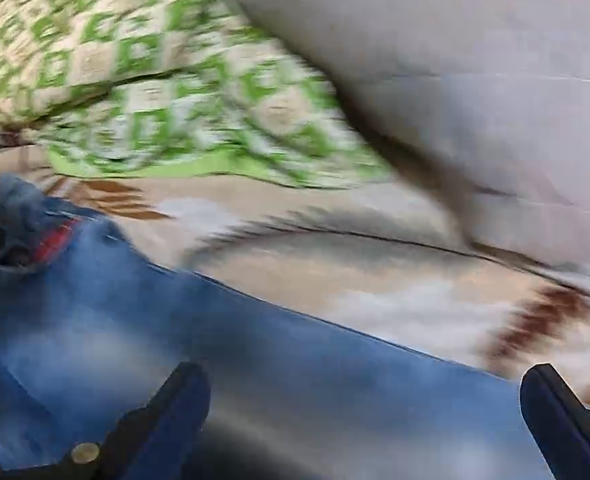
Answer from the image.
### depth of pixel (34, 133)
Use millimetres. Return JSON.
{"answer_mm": 376}

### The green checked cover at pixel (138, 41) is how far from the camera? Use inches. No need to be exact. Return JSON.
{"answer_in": 13}

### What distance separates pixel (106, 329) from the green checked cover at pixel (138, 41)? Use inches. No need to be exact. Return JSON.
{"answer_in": 10}

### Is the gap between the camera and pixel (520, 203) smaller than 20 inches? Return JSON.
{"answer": true}

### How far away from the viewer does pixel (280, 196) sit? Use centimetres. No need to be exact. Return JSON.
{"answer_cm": 36}

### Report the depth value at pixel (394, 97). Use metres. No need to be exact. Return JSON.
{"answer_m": 0.30}

